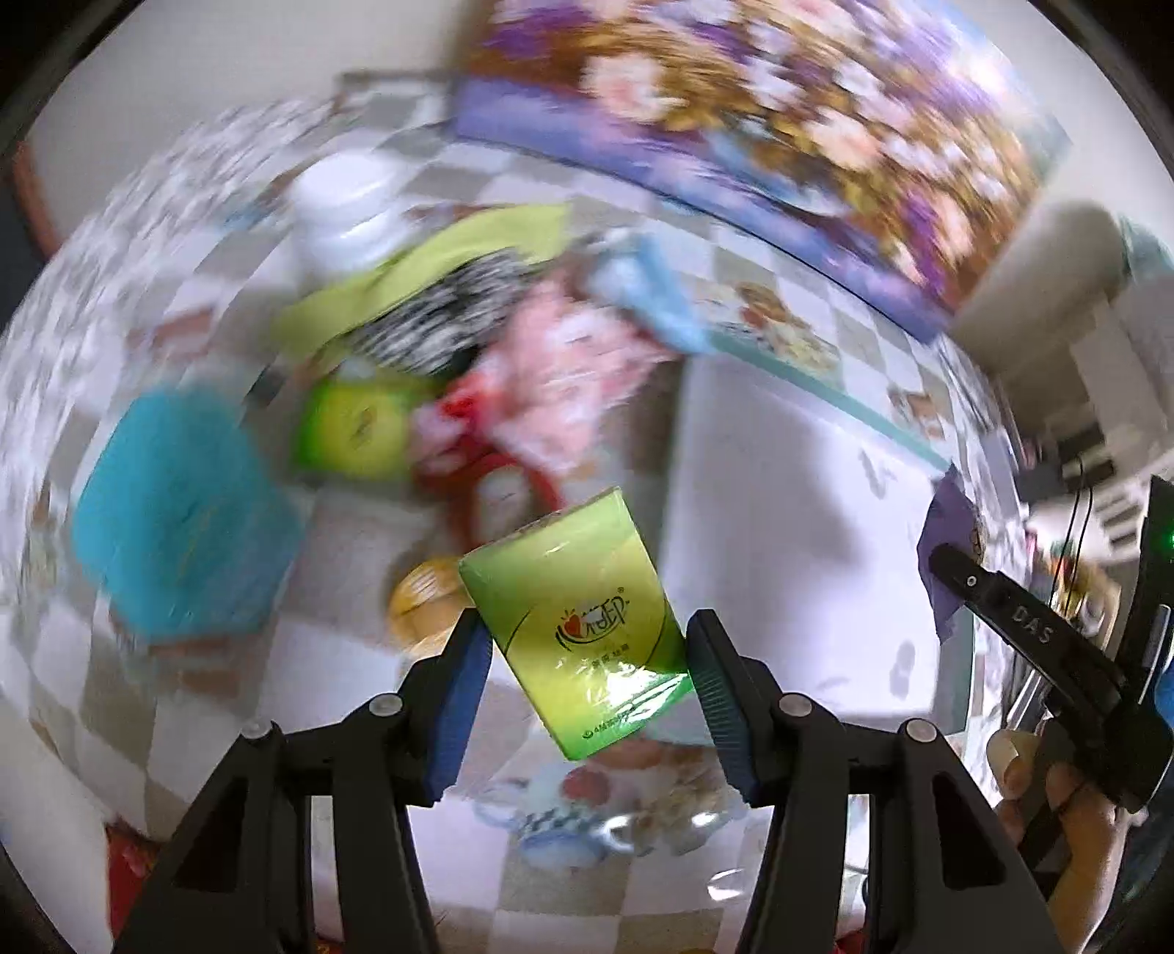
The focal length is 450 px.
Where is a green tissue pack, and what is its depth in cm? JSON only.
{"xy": [569, 594], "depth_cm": 10.7}
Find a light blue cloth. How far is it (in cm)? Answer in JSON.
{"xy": [202, 581], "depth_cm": 10.5}
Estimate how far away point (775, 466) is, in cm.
27.3
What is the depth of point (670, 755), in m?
0.202
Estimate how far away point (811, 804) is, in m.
0.050
